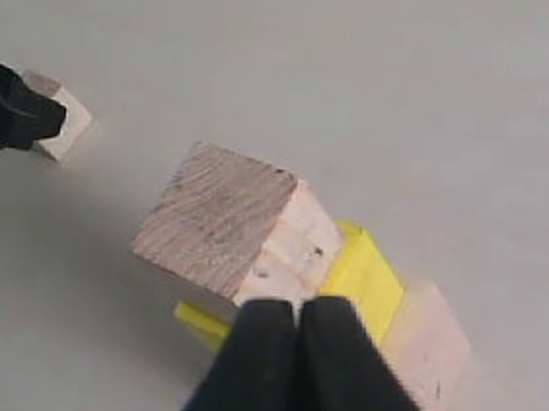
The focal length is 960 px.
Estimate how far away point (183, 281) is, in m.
0.335
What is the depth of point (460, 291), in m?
0.495
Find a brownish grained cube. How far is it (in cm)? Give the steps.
Location: (238, 226)
Edges: (166, 190), (318, 285)
Apparent size = √((318 - 166)² + (285 - 190)²) = 179 px
Real size ≈ 6.7 cm
Distance from the camera = focal length · real size / apparent size = 960 · 6.7 / 179 = 35.9 cm
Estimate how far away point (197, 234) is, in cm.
33.6
